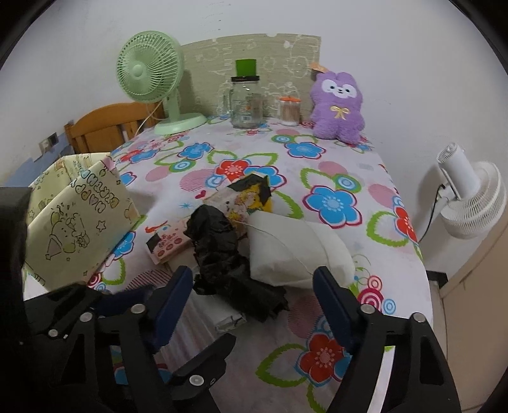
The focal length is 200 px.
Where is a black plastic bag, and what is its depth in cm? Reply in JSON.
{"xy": [224, 271], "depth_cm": 13.1}
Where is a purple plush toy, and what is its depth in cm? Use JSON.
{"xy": [336, 95], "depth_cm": 36.5}
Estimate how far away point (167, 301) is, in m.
0.077
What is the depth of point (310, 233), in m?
0.161
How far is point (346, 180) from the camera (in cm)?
27.9
